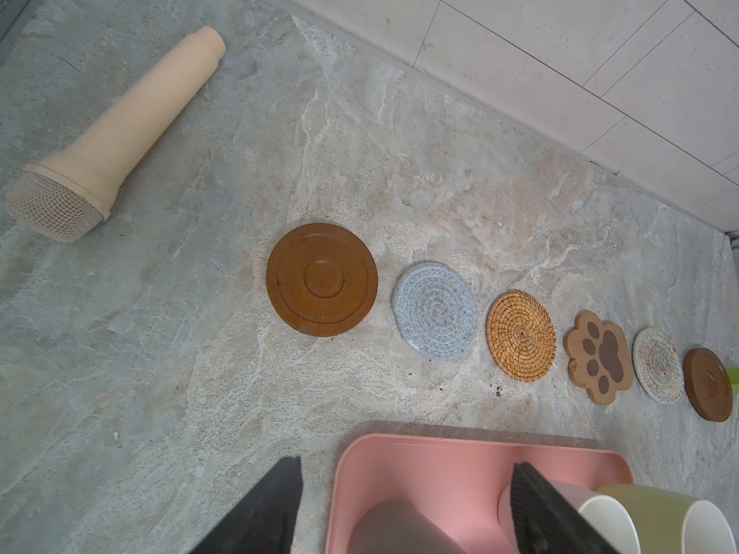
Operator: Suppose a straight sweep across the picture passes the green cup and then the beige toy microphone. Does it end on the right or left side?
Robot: left
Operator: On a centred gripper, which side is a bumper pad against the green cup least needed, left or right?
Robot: left
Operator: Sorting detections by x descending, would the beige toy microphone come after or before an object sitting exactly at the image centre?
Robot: after
